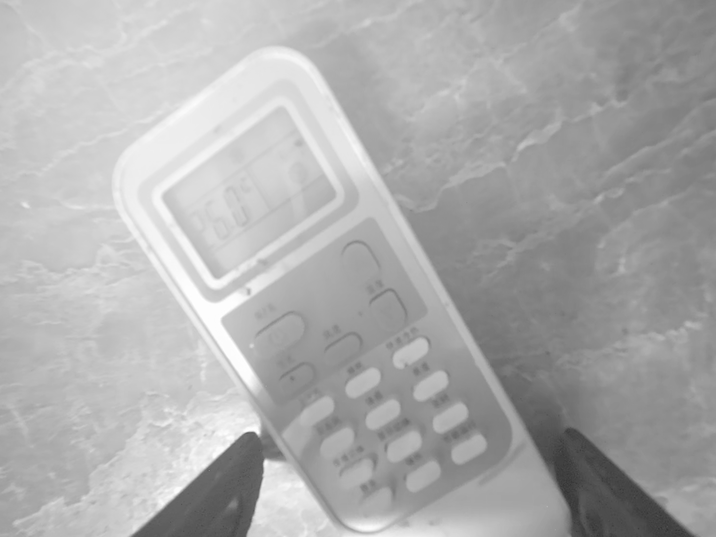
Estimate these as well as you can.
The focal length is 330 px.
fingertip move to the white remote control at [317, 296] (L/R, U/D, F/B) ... left: 2 centimetres / up: 5 centimetres / forward: 1 centimetre
